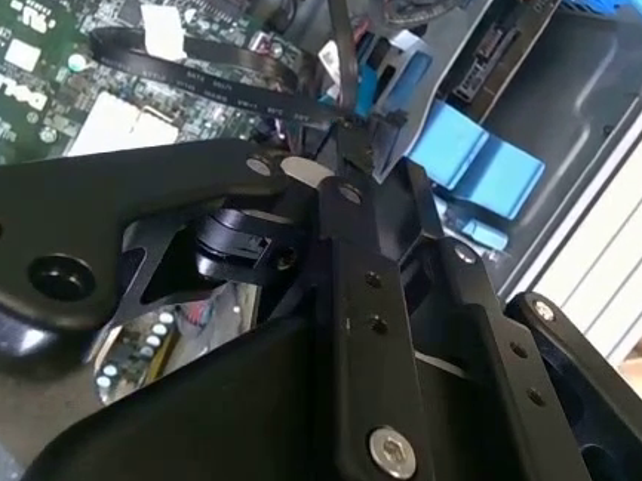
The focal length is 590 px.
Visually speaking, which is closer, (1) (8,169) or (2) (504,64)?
(1) (8,169)

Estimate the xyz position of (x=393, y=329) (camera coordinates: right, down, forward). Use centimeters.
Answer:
(1.1, 1.3, 8.5)

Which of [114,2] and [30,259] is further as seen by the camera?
[114,2]

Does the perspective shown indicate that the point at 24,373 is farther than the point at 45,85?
No

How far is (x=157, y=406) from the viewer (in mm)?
67

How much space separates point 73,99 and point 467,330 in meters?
0.272

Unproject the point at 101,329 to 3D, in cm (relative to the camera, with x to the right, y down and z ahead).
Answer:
(-2.5, 1.0, 6.9)

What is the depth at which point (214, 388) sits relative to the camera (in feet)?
0.239

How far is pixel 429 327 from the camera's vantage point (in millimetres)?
110

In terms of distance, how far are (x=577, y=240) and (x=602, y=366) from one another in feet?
1.203

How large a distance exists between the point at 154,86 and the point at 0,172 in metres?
0.246

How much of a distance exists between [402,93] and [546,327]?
147 mm

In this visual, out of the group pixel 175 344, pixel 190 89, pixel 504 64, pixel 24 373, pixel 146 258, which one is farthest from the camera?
pixel 175 344

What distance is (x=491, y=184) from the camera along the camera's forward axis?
22.2cm

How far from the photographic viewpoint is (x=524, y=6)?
191 mm

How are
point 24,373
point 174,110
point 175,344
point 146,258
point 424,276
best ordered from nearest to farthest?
point 24,373 → point 146,258 → point 424,276 → point 174,110 → point 175,344

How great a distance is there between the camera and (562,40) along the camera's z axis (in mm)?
269

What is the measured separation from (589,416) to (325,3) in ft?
0.908

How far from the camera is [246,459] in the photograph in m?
0.066

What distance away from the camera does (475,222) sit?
0.738 feet

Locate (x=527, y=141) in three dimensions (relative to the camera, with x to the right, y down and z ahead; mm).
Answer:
(95, -46, 262)

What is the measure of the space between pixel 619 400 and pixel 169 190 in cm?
8.2

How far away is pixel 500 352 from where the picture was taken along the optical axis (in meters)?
0.089
